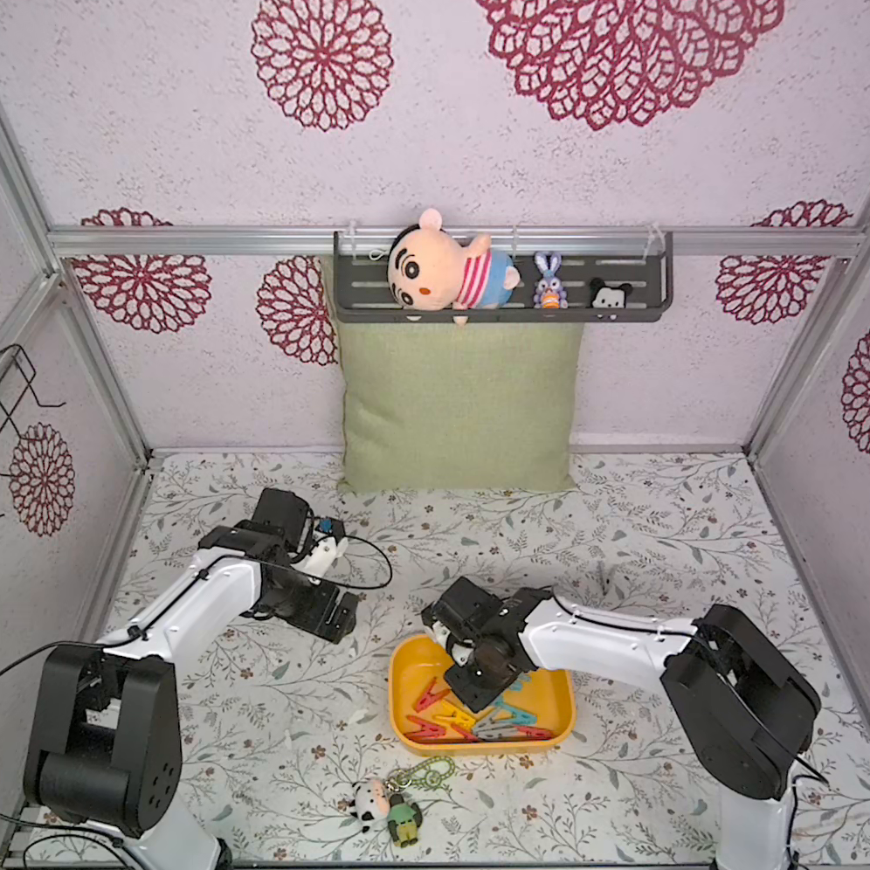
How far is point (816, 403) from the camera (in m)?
1.122
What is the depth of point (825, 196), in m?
0.939
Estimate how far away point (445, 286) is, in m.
0.873
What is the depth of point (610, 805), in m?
0.836
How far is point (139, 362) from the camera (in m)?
1.132
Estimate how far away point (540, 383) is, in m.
1.020
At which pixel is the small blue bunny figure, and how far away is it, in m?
(551, 294), 0.918 m
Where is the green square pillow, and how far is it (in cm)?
(431, 406), 102.7 cm
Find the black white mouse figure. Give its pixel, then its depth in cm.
(607, 300), 93.5 cm
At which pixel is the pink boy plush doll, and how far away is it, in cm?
(431, 271), 85.8 cm
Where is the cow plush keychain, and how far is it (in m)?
(368, 800), 0.817 m
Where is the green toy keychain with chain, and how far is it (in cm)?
(404, 818), 80.8 cm
